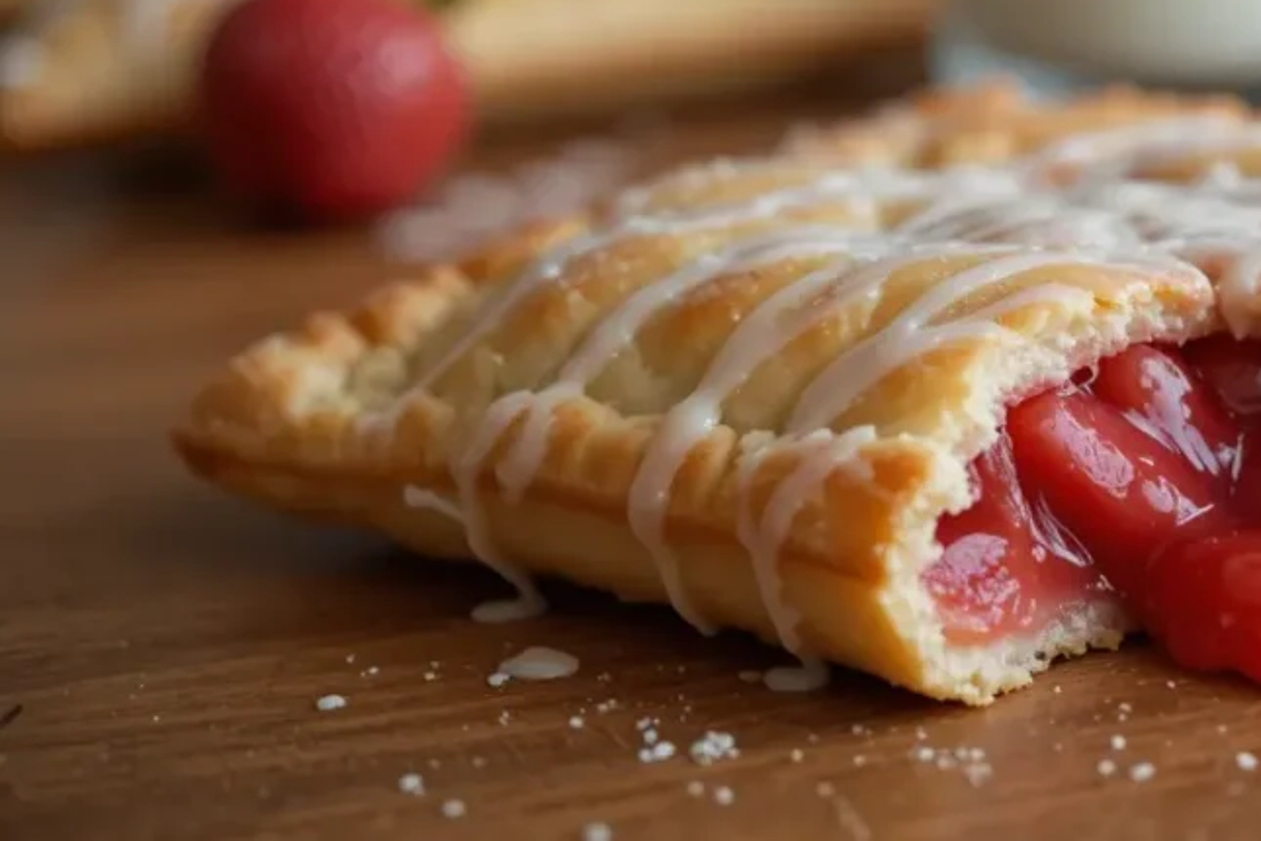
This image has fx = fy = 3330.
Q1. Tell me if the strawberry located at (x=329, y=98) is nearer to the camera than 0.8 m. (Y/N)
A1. Y

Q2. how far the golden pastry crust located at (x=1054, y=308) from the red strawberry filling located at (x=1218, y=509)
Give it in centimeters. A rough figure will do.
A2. 2

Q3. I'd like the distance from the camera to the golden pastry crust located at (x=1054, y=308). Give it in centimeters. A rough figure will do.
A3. 23

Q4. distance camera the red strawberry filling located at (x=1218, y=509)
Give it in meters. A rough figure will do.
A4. 0.24

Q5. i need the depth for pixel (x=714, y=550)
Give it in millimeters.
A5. 232

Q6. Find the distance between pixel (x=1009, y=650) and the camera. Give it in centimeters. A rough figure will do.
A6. 23

